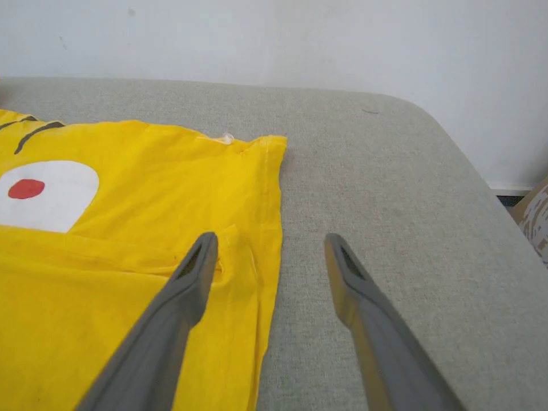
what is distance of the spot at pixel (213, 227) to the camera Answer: Approx. 198 millimeters
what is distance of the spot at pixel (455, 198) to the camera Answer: Approx. 264 millimeters
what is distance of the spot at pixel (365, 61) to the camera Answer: Approx. 483 millimeters
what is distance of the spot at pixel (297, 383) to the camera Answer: Approx. 151 millimeters
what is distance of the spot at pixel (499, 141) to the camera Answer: Approx. 615 millimeters
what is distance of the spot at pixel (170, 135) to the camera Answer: Approx. 243 millimeters
